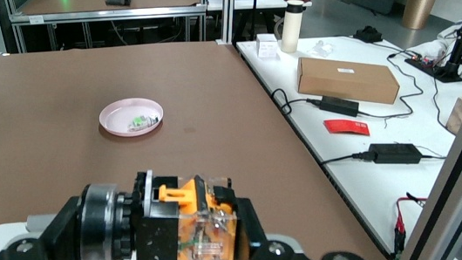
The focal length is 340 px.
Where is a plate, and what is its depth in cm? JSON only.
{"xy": [116, 117], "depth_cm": 98.4}
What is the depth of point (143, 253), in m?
0.142
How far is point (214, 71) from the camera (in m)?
1.261
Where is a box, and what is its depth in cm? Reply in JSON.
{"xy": [338, 79], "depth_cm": 105.7}
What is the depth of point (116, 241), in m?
0.140
